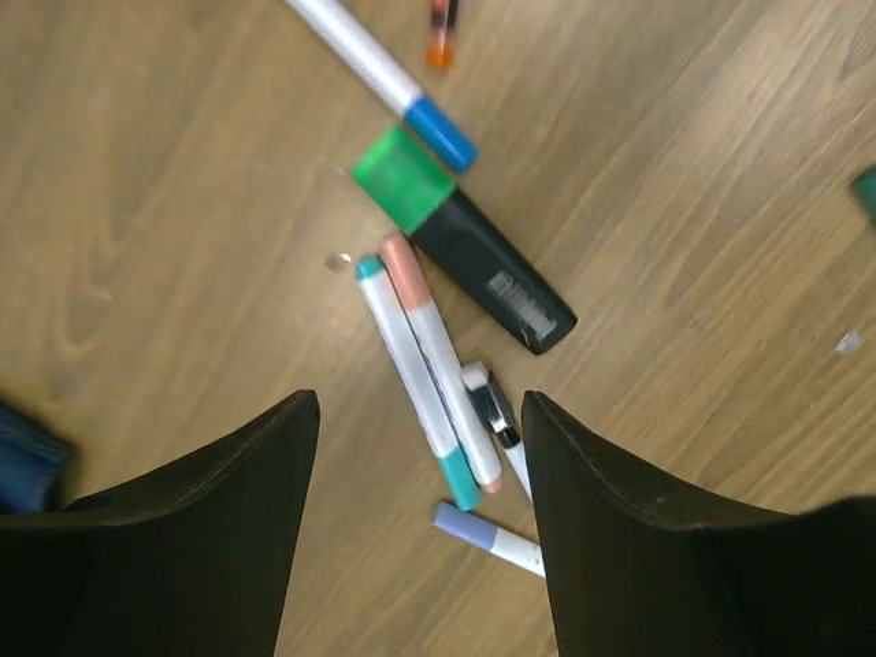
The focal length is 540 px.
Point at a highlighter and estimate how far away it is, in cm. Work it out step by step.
Position in the image: (400, 177)
Opposite edges: (371, 148), (557, 339)
Apparent span = sqrt((557 - 371)^2 + (339 - 148)^2) = 267 px
Physical span: about 10.3 cm
Distance from the camera = focal length * physical span / apparent span = 540 * 10.3 / 267 = 20.8 cm
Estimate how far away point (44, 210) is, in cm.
23.1
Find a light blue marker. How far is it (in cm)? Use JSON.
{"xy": [375, 284], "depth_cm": 21.8}
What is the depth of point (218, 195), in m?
0.223
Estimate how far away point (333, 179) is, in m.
0.217
